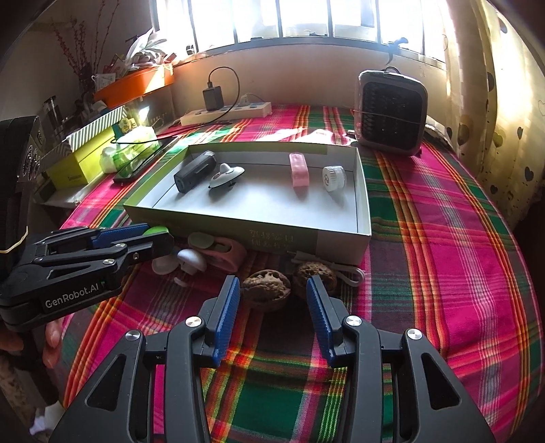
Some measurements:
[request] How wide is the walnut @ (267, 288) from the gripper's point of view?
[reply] 29 mm
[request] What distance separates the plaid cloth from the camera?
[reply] 140 mm
